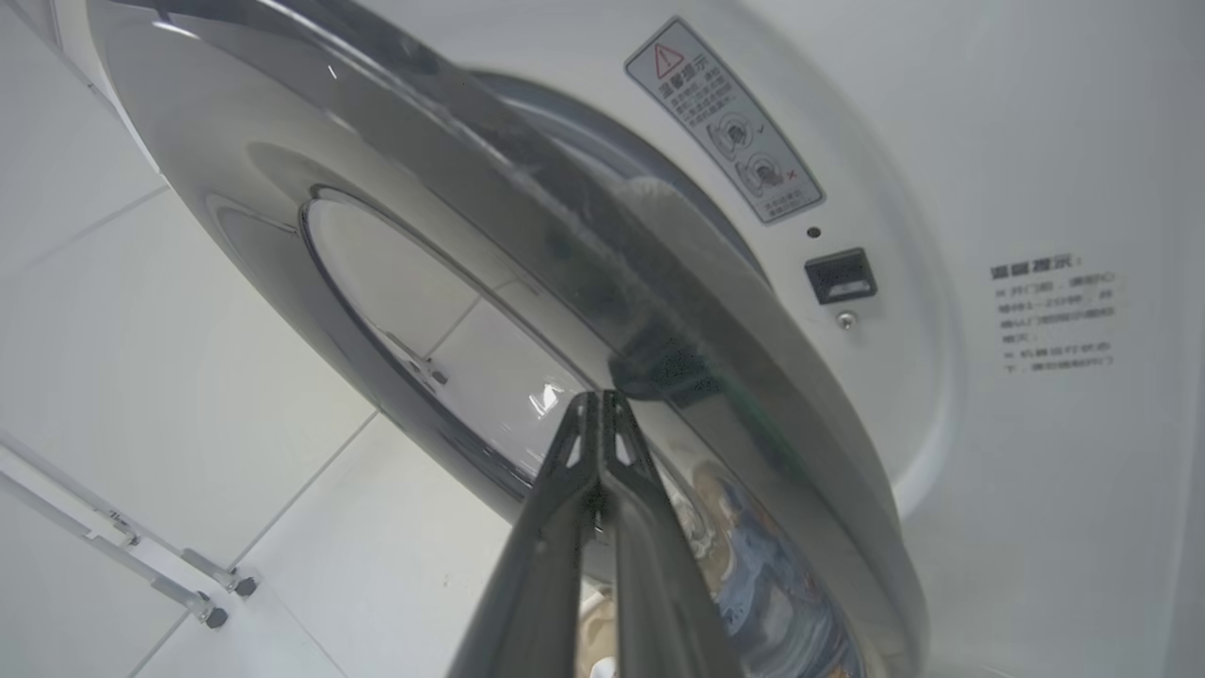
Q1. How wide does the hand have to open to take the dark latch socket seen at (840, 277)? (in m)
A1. 0.022 meters

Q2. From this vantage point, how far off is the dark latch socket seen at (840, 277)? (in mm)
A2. 175 millimeters

